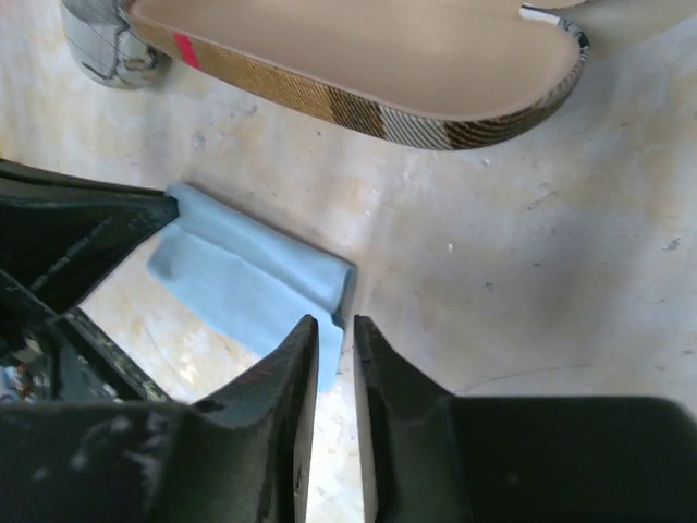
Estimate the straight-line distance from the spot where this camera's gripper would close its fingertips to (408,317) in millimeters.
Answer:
29

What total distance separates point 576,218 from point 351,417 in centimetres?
12.0

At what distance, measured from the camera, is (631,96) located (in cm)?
11.1

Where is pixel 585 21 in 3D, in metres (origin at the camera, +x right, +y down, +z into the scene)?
(0.064, -0.066, 0.114)

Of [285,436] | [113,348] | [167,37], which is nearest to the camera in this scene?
[285,436]

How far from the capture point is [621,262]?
0.384 feet

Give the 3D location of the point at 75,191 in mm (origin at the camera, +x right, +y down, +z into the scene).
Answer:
(-125, -34, 194)

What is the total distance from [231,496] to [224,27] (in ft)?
0.54

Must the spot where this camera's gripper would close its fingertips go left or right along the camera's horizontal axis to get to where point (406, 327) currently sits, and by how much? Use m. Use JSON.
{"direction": "right", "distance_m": 0.026}

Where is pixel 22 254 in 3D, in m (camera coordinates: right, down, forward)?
(-0.143, -0.005, 0.185)

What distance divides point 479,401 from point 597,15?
12.3cm

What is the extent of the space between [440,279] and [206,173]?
13.8 cm

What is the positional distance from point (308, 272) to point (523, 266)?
89mm

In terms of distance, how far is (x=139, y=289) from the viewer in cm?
27.9

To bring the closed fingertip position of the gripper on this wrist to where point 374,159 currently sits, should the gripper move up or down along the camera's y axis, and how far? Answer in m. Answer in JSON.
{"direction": "up", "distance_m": 0.060}

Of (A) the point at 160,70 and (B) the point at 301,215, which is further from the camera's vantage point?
(A) the point at 160,70

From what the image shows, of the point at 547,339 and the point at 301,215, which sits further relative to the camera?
the point at 301,215

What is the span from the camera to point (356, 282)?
17.3 centimetres

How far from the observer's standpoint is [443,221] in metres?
0.15

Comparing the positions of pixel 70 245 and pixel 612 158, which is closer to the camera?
pixel 612 158

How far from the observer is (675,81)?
4.13 inches

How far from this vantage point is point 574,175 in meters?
0.12

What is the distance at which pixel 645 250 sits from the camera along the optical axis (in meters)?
0.11

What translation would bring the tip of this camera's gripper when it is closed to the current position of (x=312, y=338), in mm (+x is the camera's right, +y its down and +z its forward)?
(-7, 1, -27)

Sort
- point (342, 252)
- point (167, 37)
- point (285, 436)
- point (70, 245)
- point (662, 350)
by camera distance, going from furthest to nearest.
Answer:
point (70, 245), point (342, 252), point (167, 37), point (662, 350), point (285, 436)

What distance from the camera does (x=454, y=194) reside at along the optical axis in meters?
0.14

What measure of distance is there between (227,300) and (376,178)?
4.34 inches
